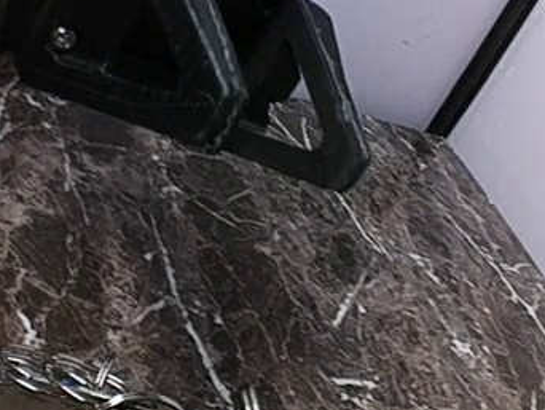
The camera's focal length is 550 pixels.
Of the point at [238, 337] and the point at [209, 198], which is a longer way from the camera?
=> The point at [209, 198].
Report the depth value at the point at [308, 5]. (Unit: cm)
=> 17.8 centimeters.
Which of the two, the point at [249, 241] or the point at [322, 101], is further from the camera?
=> The point at [249, 241].
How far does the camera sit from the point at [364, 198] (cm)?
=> 60.8 centimeters.
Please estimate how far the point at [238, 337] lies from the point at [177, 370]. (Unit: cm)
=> 5.8 centimeters.
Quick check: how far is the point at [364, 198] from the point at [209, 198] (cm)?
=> 19.9 centimeters.
